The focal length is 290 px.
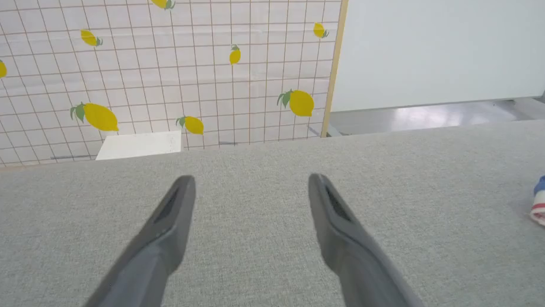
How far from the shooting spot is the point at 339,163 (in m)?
0.346

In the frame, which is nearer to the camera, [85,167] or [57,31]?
[85,167]

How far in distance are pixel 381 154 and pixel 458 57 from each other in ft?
3.543

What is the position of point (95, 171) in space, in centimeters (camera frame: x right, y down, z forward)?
(-20.7, 2.1, 31.6)

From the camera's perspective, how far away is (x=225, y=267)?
0.688 feet

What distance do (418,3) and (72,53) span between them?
1.083 m

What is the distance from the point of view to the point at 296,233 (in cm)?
24.4

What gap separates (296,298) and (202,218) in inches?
4.19

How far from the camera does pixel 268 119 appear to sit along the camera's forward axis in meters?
0.908

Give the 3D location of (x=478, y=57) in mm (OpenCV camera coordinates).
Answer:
(815, -380, 1229)

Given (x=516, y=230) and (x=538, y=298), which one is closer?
(x=538, y=298)

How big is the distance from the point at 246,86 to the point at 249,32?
0.479 ft

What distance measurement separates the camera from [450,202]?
0.290m

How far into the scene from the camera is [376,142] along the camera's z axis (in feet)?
1.331

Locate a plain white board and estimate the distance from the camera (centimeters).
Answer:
(454, 26), 112.3 centimeters

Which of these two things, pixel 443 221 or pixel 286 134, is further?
pixel 286 134

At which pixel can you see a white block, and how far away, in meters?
[140,144], 0.777 meters

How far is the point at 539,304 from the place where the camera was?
204 mm

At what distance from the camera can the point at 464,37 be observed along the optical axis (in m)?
1.161
